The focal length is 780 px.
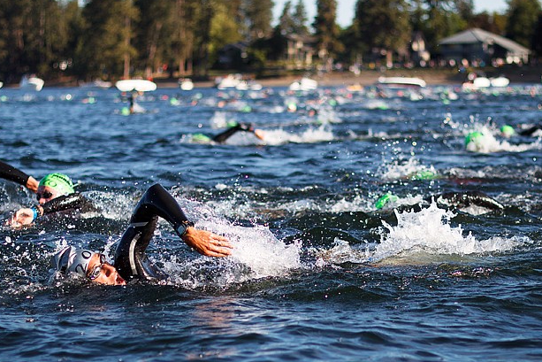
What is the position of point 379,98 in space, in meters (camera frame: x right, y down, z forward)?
(7.32, -5.54, 52.52)

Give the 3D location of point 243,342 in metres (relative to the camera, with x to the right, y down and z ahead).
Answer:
(-0.19, 1.14, 5.54)

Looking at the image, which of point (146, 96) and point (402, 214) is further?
point (146, 96)

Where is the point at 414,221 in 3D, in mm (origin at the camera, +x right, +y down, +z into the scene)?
(1647, 467, 8993)

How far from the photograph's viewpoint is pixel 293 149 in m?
19.8

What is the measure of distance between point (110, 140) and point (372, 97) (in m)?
34.0

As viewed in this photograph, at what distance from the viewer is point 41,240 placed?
9.16 m

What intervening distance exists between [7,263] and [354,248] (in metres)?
3.76

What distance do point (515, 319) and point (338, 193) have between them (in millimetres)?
6659

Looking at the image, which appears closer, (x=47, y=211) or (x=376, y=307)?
(x=376, y=307)

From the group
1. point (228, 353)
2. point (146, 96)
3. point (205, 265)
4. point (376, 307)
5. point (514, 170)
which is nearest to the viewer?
point (228, 353)

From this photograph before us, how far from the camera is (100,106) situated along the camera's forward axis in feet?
152

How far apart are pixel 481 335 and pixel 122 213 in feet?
20.7

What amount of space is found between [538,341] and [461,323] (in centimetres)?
60

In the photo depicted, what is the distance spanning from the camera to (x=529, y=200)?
11.7m

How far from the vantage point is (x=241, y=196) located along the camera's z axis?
12328 mm

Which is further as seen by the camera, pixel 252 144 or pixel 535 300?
pixel 252 144

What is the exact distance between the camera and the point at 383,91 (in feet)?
206

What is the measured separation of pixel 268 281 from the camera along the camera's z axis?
7.20m

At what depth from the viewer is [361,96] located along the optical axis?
57255 mm

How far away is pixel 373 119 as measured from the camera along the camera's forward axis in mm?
31644

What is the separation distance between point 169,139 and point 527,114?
18.6 metres

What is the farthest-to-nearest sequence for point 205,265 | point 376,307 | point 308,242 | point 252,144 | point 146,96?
1. point 146,96
2. point 252,144
3. point 308,242
4. point 205,265
5. point 376,307
